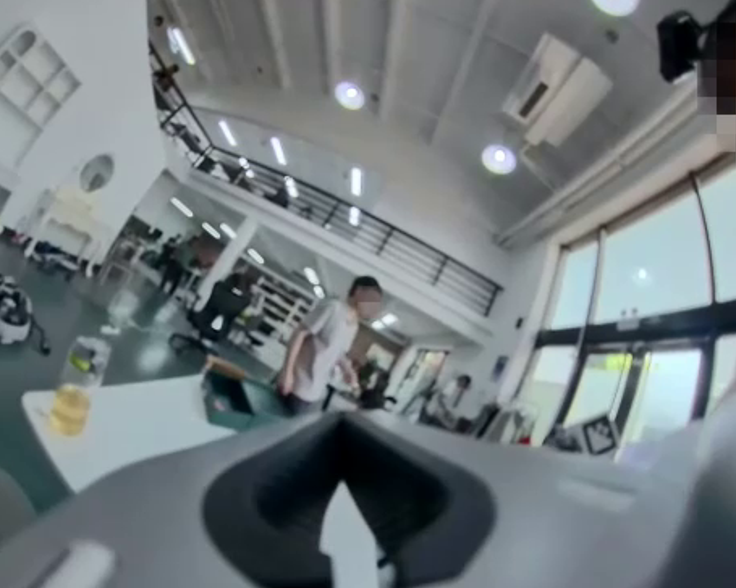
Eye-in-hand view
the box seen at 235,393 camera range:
0.7 meters.
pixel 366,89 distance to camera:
4.7 meters.
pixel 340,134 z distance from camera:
5.1 meters.
